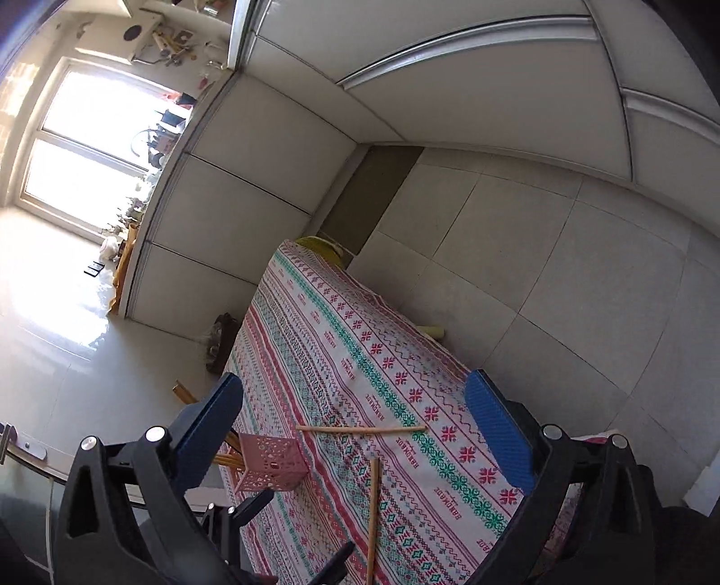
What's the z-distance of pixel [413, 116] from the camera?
Maybe 638mm.
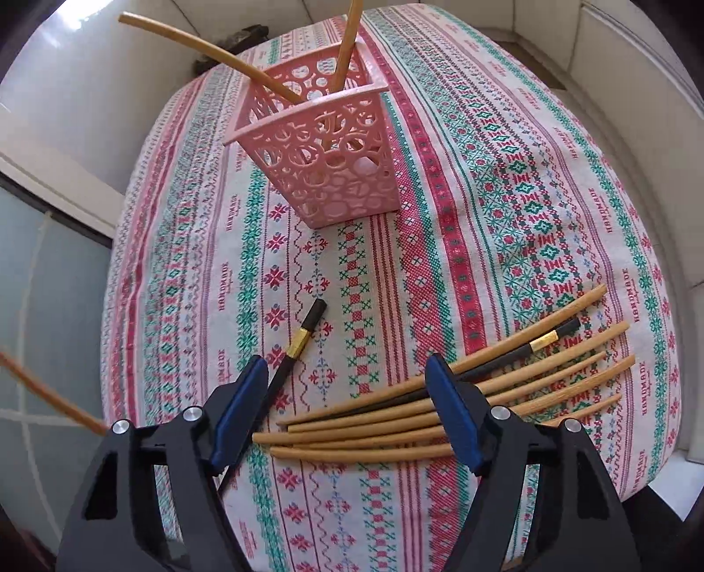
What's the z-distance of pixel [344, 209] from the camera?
Maybe 172mm.
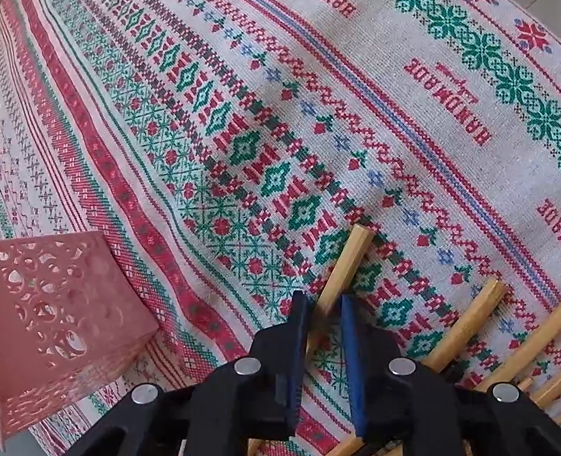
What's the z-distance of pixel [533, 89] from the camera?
Maybe 81mm.
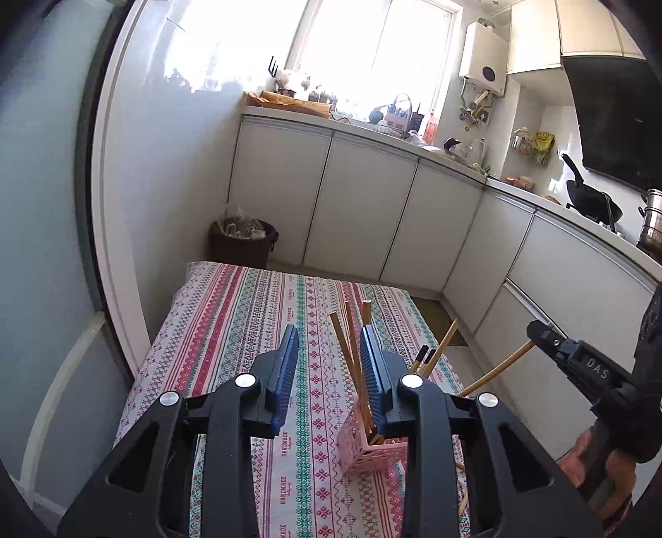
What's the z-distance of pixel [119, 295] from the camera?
Maybe 242mm.
